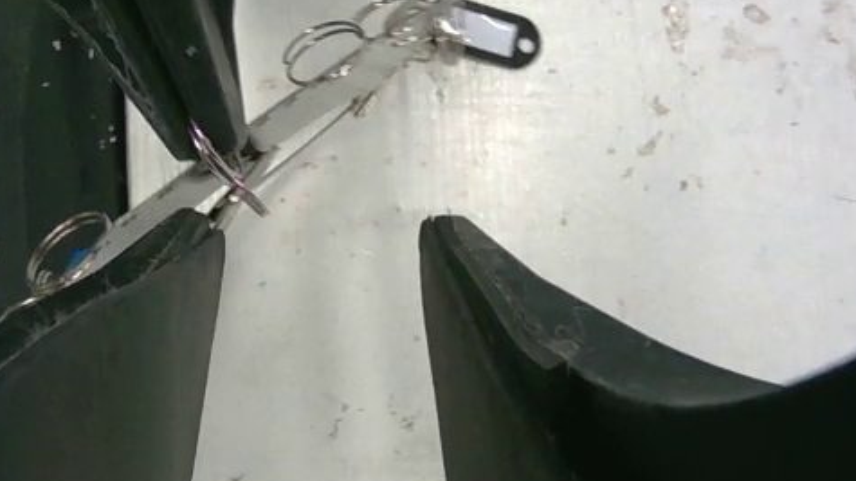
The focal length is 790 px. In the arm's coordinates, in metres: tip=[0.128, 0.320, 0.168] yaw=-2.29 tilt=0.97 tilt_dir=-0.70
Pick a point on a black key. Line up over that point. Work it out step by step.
Black key: at (489, 33)
Where the gripper would land: (338, 216)
Gap right in the picture ≈ 0.061 m
Gap up in the picture ≈ 0.073 m
Picture right, in the arm's axes = (cos(yaw), sin(yaw)) = (cos(-2.29), sin(-2.29)) = (-0.659, -0.752)
Picture up, in the arm's axes = (-sin(yaw), cos(yaw)) = (0.752, -0.659)
Move = gap right * picture right + gap up * picture up = 0.061 * (-0.659, -0.752) + 0.073 * (0.752, -0.659) = (0.015, -0.094) m
Target = tip + move = (0.128, 0.320) + (0.015, -0.094) = (0.143, 0.226) m
Length of the move = sqrt(0.015^2 + (-0.094)^2) = 0.095 m
Lined up already (within 0.02 m)? 0.095 >= 0.02, so no
